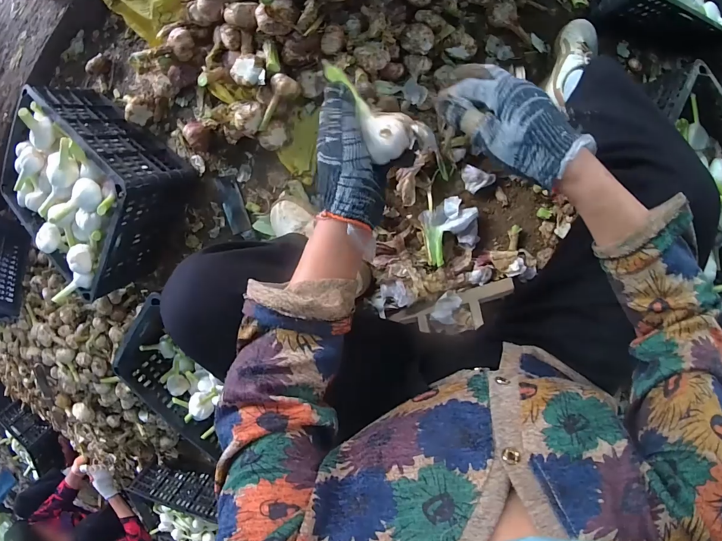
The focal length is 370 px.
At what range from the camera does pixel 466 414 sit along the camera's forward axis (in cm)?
26.9

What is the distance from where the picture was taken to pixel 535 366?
36.9cm

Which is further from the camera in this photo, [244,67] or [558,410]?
[244,67]

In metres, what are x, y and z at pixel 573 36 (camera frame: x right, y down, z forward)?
(0.417, -0.414, 0.493)

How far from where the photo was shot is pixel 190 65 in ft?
1.897

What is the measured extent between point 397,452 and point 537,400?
0.383 feet

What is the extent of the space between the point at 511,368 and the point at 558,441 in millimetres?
146

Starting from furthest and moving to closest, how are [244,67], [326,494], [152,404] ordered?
[152,404], [244,67], [326,494]

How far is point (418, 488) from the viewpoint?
0.213 metres

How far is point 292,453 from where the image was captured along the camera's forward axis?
0.863 ft

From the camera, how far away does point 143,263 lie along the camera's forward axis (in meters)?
0.751

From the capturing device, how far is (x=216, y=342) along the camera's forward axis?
13.92 inches

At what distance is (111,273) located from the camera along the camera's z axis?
2.067 feet

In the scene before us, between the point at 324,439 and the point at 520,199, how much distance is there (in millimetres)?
571

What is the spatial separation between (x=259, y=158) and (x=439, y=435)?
62.4cm

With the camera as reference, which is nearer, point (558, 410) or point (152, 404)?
point (558, 410)

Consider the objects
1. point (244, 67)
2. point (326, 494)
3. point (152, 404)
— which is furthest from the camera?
point (152, 404)

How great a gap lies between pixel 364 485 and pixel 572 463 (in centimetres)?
14.6

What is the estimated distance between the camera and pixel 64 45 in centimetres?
62.1

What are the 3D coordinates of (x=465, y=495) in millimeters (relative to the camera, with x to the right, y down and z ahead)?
(74, 150, 205)

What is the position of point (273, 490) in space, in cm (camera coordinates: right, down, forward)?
(-5.6, 16.0, 22.5)

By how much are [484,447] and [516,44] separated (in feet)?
2.249
